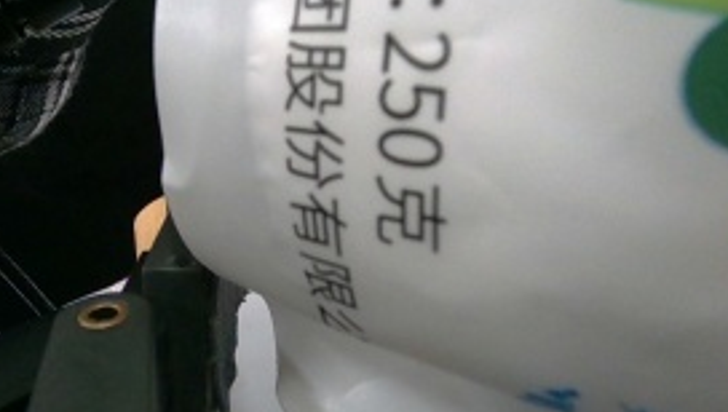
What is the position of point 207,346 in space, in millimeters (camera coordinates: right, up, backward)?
(-23, -20, -84)

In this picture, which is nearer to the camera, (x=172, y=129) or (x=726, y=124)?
(x=726, y=124)

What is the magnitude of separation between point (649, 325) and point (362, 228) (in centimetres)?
2.6

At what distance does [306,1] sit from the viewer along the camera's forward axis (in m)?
0.057

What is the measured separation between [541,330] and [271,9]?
4.1cm

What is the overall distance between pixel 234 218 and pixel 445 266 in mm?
27

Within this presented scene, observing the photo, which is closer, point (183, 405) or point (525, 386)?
point (525, 386)

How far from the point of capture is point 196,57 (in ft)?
0.217

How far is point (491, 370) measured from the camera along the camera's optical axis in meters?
0.064

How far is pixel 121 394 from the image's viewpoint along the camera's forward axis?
59 mm

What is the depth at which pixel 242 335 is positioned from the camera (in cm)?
26.2

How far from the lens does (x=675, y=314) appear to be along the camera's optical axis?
5.0 cm

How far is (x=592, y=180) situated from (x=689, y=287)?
0.011 meters

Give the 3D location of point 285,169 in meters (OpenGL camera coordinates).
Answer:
(-0.009, 0.004, -0.063)

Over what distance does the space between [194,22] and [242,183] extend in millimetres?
20

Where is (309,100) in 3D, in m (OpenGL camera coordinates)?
(-0.006, 0.011, -0.059)

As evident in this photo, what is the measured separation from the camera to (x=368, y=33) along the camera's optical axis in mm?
55

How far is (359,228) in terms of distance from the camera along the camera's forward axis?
6.1cm

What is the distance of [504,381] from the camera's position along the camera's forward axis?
0.064 m
